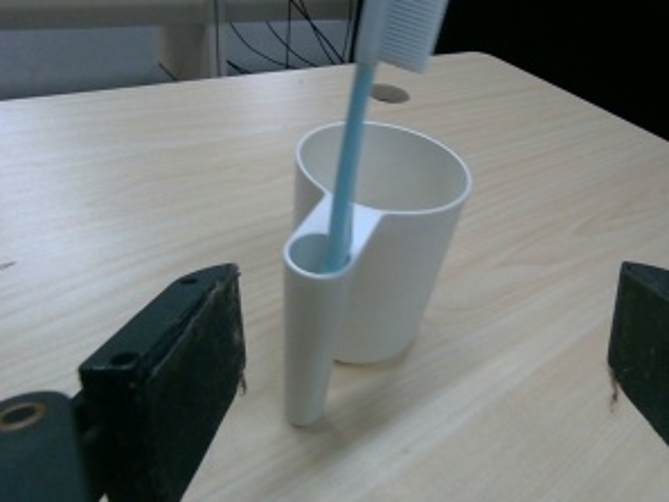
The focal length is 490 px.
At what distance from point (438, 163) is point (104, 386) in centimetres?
18.9

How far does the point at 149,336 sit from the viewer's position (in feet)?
0.24

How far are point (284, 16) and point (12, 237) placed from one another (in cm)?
160.9

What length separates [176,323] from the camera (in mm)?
78

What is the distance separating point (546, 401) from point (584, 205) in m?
0.21

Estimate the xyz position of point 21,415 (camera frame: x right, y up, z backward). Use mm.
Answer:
(-39, -21, -66)

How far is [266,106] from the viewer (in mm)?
457

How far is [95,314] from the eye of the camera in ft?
0.83

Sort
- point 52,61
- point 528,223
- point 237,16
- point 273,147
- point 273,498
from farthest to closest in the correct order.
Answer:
point 52,61 → point 237,16 → point 273,147 → point 528,223 → point 273,498

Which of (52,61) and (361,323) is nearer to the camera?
(361,323)

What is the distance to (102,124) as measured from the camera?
39.8cm

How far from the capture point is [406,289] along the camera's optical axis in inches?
8.29

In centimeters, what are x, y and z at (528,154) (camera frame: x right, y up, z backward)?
(18.4, 9.2, -44.6)

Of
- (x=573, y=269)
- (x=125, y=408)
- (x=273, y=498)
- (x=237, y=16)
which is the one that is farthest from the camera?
(x=237, y=16)

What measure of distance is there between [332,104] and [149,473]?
1.459ft

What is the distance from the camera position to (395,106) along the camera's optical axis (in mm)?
494

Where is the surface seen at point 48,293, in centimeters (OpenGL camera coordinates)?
(-14.2, -2.2, -26.2)

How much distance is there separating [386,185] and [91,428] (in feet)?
0.66

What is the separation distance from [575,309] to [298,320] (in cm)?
20.5

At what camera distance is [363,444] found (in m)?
0.21

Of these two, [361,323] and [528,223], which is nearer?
[361,323]

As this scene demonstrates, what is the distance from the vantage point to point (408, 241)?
188mm
